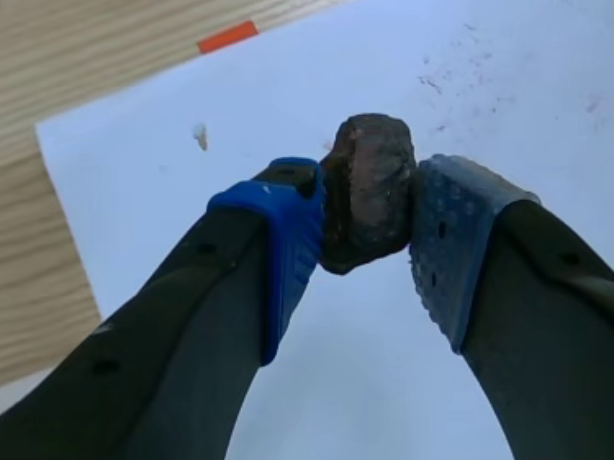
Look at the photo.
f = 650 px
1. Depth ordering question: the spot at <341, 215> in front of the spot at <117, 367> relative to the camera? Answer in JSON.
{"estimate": false}
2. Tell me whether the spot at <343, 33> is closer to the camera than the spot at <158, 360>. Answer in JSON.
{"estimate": false}
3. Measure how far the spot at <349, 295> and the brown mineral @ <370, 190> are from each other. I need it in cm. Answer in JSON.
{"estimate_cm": 6.7}
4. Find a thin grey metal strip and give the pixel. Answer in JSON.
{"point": null}
